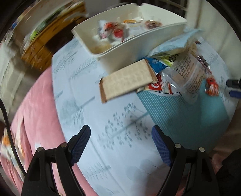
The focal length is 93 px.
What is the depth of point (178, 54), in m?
0.160
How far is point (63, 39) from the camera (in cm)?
103.6
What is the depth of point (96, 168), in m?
0.178
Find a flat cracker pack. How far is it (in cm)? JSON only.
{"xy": [127, 80], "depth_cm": 19.5}
